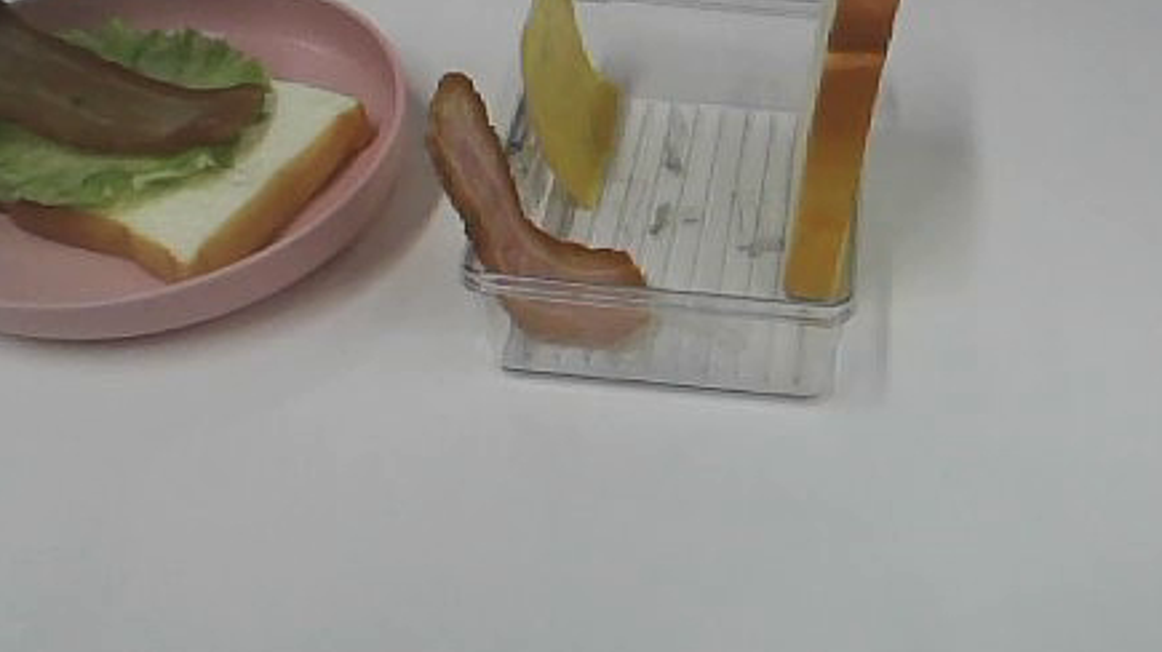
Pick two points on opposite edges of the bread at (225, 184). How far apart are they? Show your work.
True size ≈ 11.3 cm
Endpoints: (90, 247), (366, 120)
Size in pixels = √((366 − 90)² + (247 − 120)²) = 304 px
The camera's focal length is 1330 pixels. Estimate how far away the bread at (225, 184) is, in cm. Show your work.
Depth = focal length × true size / size in pixels = 1330 × 11.3 / 304 = 49.4 cm
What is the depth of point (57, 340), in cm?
47.0
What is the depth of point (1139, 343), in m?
0.495
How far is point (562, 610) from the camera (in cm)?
40.8
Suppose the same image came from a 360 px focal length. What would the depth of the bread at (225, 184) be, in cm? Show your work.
Depth = focal length × true size / size in pixels = 360 × 11.3 / 304 = 13.4 cm
